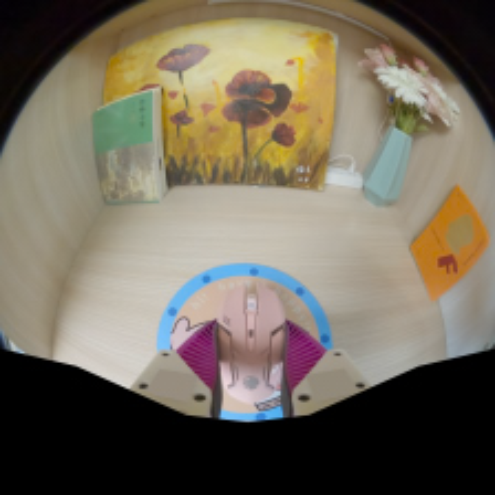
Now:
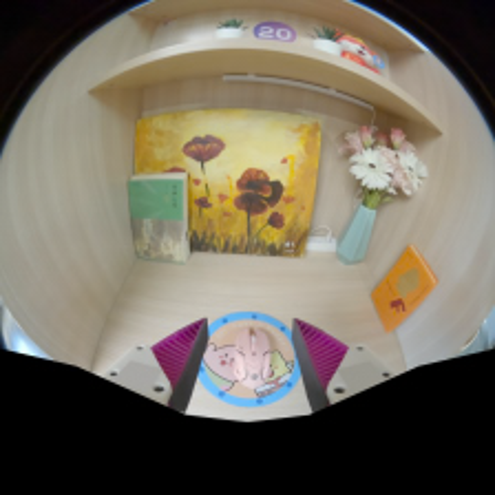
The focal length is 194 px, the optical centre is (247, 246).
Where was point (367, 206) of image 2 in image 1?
[402, 129]
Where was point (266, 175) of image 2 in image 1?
[266, 77]
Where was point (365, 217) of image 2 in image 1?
[400, 144]
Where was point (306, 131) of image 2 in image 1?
[315, 37]
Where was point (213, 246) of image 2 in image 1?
[197, 175]
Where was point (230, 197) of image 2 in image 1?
[218, 106]
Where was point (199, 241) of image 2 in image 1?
[179, 171]
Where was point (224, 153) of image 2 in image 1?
[208, 58]
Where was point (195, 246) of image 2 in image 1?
[173, 178]
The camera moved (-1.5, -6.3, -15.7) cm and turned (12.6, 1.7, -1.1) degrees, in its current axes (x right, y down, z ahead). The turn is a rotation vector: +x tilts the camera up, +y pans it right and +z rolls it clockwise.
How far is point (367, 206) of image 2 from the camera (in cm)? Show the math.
Match in image 1: (402, 129)
Lens distortion: too large to triangulate
Depth by eye ≈ 43.2 cm
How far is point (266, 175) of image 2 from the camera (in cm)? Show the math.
Match in image 1: (266, 77)
Lens distortion: too large to triangulate
Depth by eye ≈ 45.6 cm
